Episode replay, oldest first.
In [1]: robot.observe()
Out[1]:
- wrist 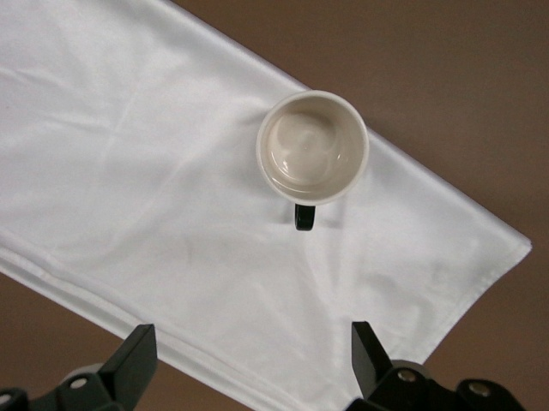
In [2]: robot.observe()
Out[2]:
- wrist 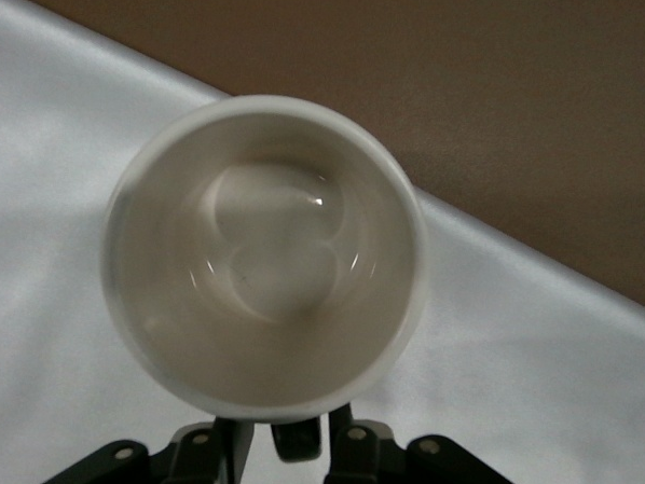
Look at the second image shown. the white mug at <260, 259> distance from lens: 18.4 centimetres.
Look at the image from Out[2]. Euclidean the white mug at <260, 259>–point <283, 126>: 5.7 centimetres.
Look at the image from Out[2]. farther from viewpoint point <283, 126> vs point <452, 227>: Point <452, 227>.
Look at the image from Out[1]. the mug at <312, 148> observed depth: 35.8 centimetres.
